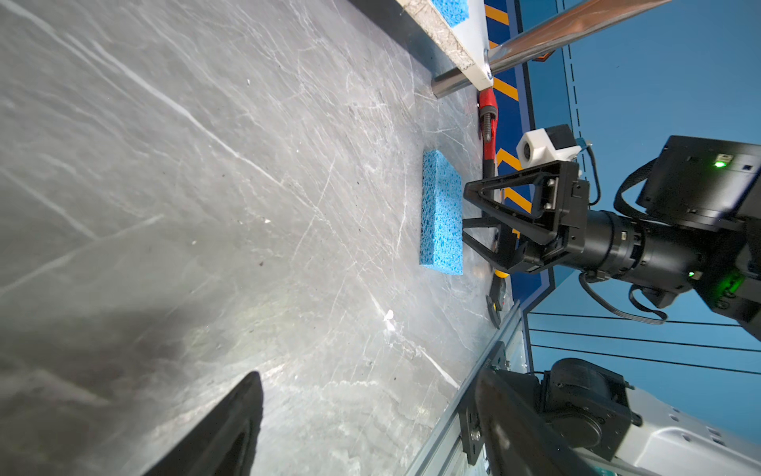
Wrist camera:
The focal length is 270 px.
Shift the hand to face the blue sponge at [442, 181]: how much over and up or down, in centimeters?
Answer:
Right by 7.9 centimeters and up by 0.4 centimeters
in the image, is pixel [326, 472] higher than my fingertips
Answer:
No
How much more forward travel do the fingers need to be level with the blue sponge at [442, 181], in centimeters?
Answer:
22.7 centimeters
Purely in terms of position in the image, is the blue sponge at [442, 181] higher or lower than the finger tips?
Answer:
Higher
